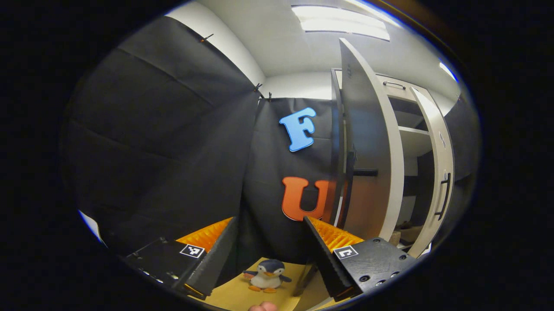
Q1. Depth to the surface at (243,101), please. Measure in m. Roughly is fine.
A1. 0.79

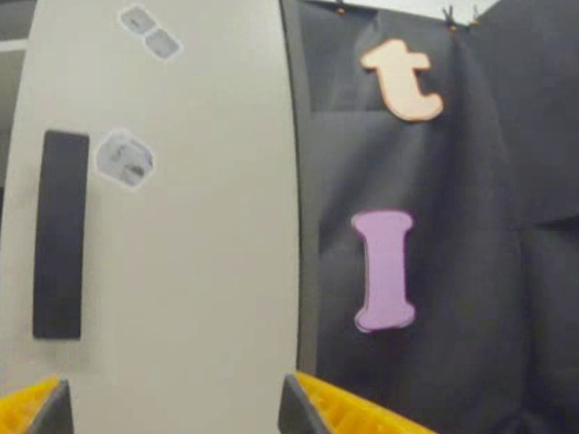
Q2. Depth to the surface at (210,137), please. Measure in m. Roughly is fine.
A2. 0.38

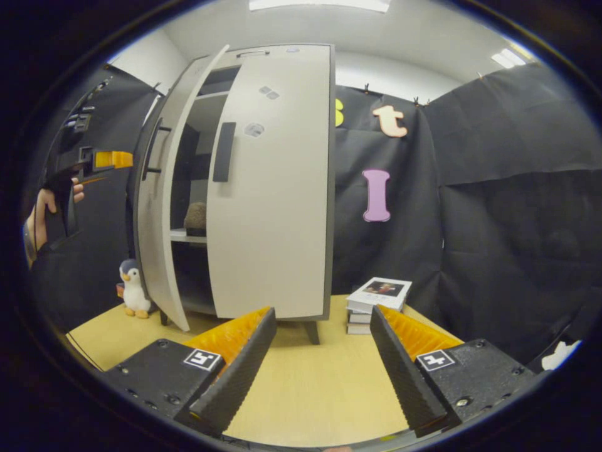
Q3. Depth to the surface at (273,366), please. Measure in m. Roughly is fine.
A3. 0.35

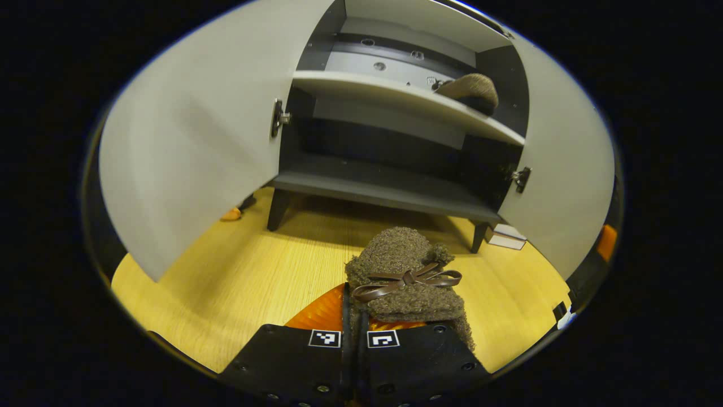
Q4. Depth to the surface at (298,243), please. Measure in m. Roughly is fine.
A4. 0.30

